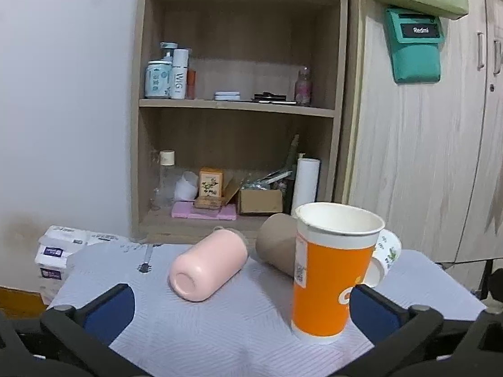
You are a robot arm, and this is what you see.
1. How far away does the orange cup at 329,277 sit from the point where this was shot? Measure in cm. Round it. Spell it out.
twenty-nine centimetres
2. Planning a pinch grasp on the pink cup at 209,264: how wide is it? Measure in cm. Round it. Spell it out.
six centimetres
3. Would you mind estimating how wide the orange cup at 329,277 is? Measure in cm. Round it. Spell it out.
seven centimetres
4. Which is further into the scene, the brown cup at 277,243 or the wooden shelf at 238,106?
the wooden shelf
5. What's the distance from my viewpoint to the table at 216,336? Measure in cm. Round it. Spell it out.
thirty-three centimetres
